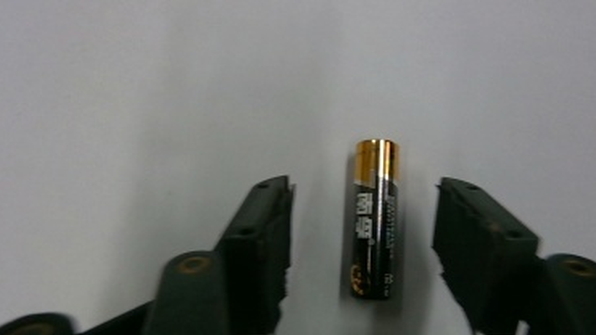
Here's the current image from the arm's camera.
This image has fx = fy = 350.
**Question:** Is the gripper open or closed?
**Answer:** Open

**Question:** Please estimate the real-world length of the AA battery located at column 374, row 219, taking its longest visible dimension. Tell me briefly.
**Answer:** close to 4.9 cm

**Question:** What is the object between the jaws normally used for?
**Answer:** Powering small electronic devices

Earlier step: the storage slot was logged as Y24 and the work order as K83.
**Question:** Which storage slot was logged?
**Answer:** Y24

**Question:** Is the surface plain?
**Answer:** Yes, it's plain

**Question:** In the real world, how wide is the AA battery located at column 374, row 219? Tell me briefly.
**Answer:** It's about 1.2 cm across.

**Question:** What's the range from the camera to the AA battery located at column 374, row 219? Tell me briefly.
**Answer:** About 10.6 cm.

